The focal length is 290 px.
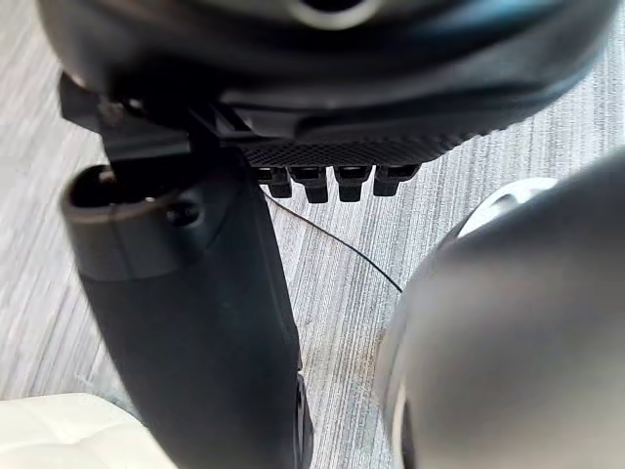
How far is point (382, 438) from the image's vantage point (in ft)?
1.614

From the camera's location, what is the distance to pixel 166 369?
0.048 metres

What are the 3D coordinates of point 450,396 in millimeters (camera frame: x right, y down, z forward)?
(61, 72, 135)

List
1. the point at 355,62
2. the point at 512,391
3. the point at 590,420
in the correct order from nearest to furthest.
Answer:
1. the point at 355,62
2. the point at 590,420
3. the point at 512,391

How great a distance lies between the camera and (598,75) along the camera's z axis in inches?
19.75

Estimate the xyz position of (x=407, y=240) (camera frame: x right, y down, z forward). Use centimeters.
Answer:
(17.1, 0.3, 55.9)

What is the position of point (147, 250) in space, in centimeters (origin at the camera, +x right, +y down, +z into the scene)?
(-2.3, 0.2, 4.1)

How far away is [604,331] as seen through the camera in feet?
0.311

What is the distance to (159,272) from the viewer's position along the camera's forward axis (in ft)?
0.138

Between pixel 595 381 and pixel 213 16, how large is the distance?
137 mm

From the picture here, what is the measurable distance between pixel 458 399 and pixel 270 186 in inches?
5.09

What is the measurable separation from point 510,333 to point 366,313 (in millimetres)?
441

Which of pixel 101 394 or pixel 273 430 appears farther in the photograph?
pixel 101 394

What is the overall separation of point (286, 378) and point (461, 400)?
10.9 centimetres

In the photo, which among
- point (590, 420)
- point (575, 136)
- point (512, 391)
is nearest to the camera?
point (590, 420)

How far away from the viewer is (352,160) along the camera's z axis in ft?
0.251

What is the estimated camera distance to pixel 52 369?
2.891ft

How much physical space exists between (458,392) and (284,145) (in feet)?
0.440

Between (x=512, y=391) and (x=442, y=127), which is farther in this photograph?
(x=512, y=391)

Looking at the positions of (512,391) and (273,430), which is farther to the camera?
(512,391)

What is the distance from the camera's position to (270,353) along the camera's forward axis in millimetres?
61

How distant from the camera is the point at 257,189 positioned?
0.220 ft

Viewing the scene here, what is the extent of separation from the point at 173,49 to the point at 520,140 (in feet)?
2.094
